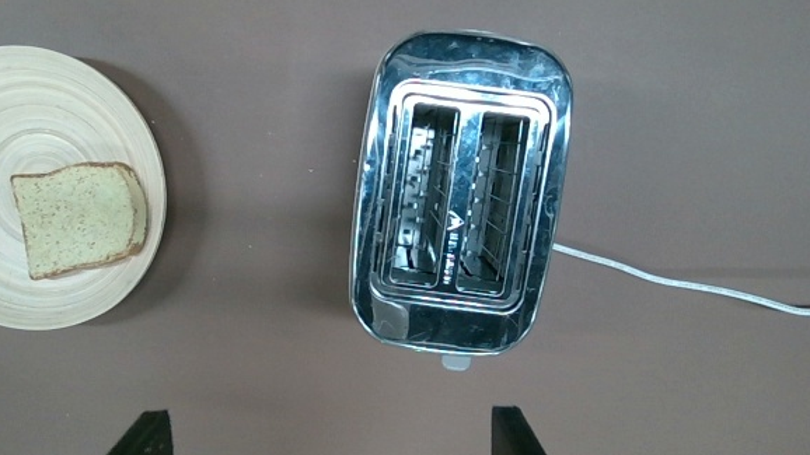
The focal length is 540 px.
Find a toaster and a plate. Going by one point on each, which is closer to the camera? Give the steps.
Toaster: pixel (463, 161), depth ≈ 40.8 cm
Plate: pixel (4, 112), depth ≈ 57.7 cm
Comparison: 40.8 < 57.7
Closer: toaster
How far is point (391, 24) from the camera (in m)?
0.57
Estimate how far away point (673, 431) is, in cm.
61.4
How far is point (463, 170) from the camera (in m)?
0.41
